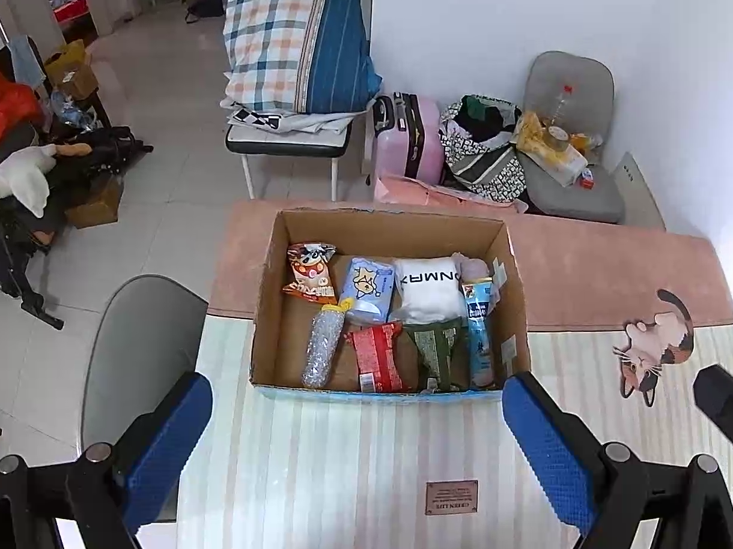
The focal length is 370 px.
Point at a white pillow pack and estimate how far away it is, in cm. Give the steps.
Position in the image: (430, 290)
Edges: (426, 259), (429, 323)
Span in pixels = sqrt((429 - 426)**2 + (323 - 259)**2) = 64 px
Physical span ~ 9.2 cm
Distance from the camera = focal length * physical span / span in pixels = 370 * 9.2 / 64 = 53.2 cm
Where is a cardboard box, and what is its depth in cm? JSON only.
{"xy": [515, 293], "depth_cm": 46.0}
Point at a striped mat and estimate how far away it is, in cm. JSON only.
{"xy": [328, 489], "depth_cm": 41.8}
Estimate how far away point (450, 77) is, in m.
1.144
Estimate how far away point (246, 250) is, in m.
0.592
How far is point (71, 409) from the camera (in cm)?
106.3
